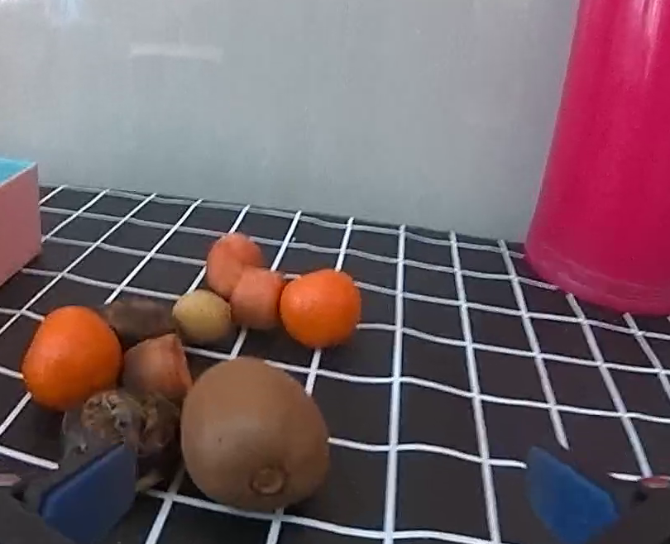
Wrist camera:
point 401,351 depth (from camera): 12.1 inches
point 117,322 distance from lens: 9.9 inches
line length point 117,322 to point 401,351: 5.5 inches
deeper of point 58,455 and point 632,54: point 632,54
